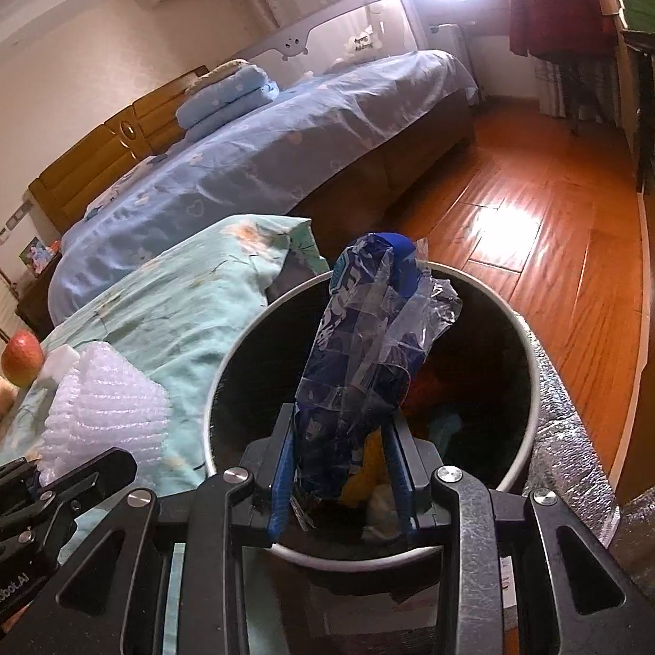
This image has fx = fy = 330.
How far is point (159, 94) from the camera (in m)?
1.82
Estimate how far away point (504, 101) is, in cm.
162.4
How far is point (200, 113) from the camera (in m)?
1.33
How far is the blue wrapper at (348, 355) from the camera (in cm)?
11.8
